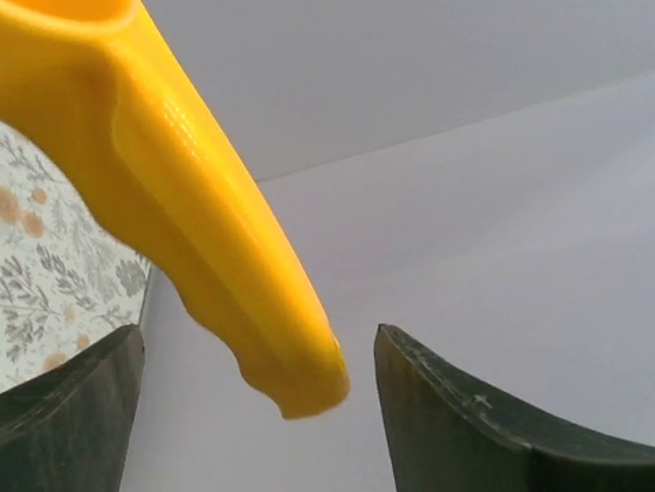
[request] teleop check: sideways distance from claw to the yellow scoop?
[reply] Left 2.5 centimeters
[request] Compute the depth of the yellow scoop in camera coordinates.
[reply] 6.0 centimeters
